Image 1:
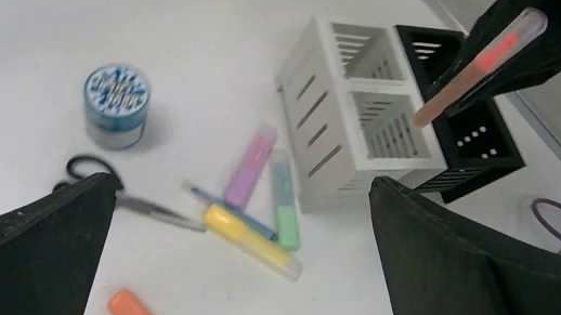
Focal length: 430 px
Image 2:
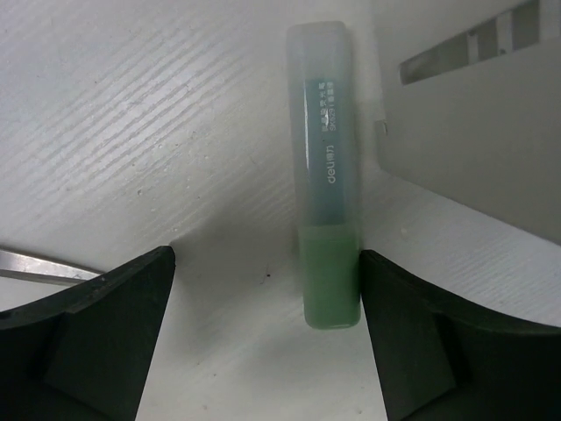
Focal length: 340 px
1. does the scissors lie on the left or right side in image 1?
Left
